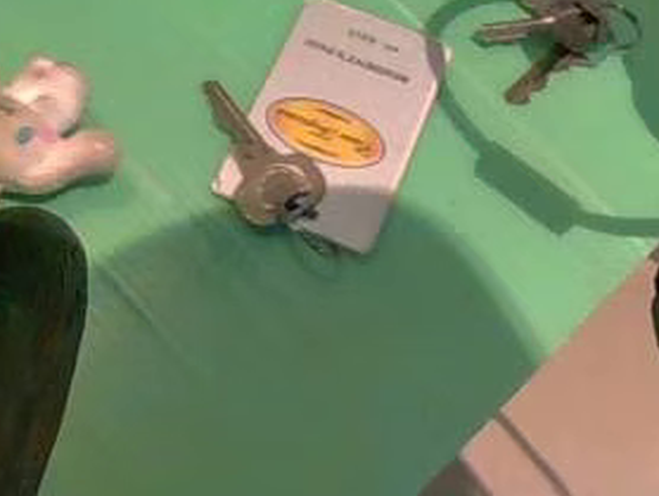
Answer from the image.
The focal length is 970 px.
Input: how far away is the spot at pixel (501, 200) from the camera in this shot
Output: around 29.6 cm
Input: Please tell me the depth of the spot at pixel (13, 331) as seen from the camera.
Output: around 7.9 cm
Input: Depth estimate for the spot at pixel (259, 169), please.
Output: around 27.6 cm
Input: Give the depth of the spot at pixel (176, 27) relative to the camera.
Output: around 29.4 cm
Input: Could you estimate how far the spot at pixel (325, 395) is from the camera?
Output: around 26.4 cm
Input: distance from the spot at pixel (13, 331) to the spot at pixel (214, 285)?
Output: around 18.9 cm
